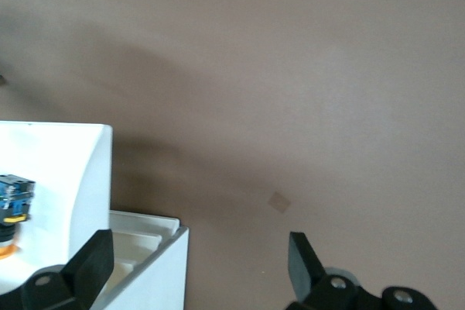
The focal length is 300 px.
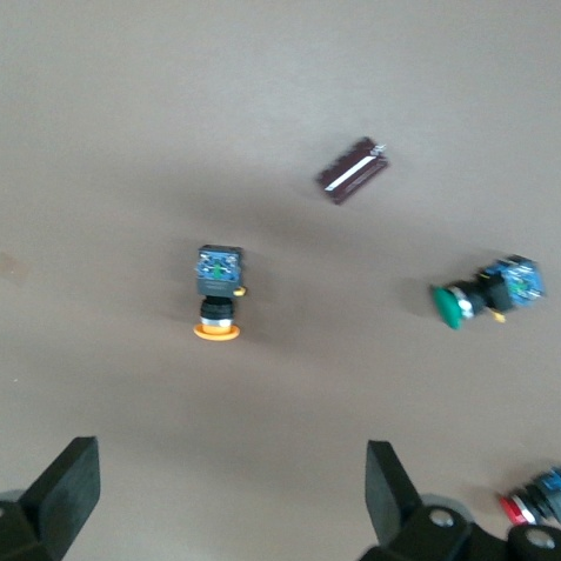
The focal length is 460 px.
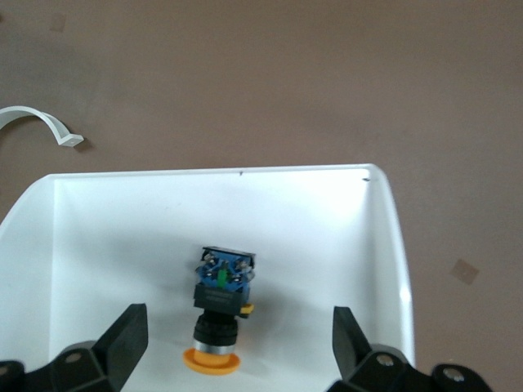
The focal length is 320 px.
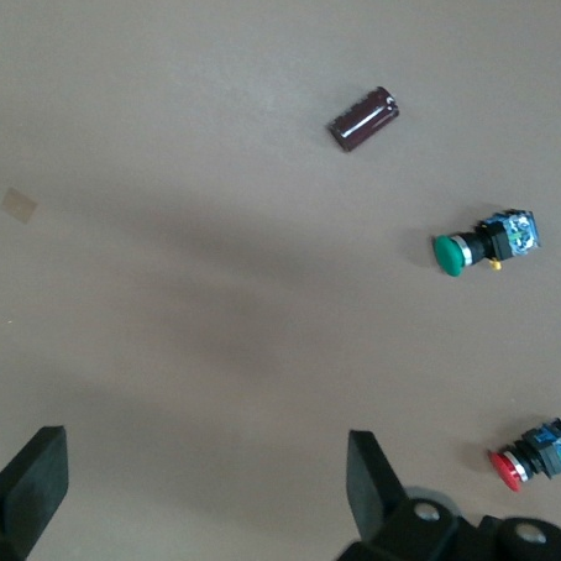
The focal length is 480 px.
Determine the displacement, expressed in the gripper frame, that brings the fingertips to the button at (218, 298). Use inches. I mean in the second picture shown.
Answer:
You'd move 1.1 inches to the left, 0.8 inches up and 9.1 inches forward.
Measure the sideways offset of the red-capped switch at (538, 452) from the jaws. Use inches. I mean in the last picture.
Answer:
Close to 11.6 inches to the right.
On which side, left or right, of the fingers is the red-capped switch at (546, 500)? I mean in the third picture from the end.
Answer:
From what I can see, right.
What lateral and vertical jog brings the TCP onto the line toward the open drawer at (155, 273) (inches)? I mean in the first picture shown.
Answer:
2.8 inches to the left and 5.5 inches down to line up with the open drawer at (155, 273).
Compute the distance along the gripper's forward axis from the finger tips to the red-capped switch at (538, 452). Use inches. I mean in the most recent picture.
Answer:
The red-capped switch at (538, 452): 10.6 inches.
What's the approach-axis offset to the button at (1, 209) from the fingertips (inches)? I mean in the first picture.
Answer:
That'd be 4.8 inches.
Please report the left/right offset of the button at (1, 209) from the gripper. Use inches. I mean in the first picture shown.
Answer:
Approximately 8.0 inches to the left.
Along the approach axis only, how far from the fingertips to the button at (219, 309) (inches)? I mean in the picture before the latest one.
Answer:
Around 1.6 inches forward.
